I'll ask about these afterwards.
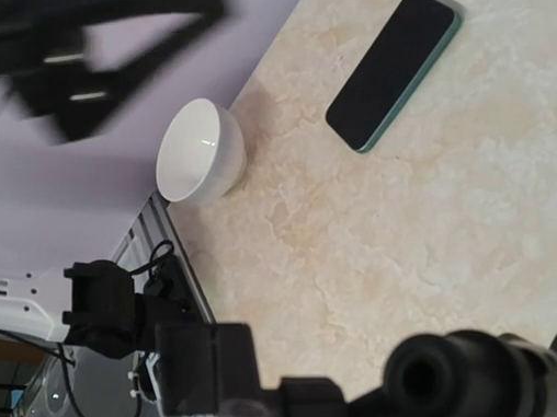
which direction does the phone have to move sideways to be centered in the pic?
left
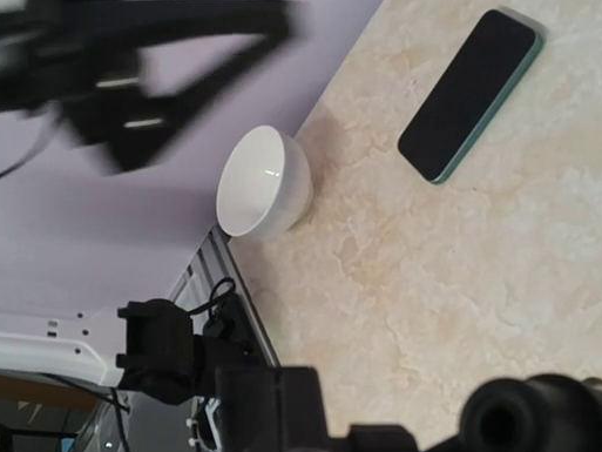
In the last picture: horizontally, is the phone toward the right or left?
right
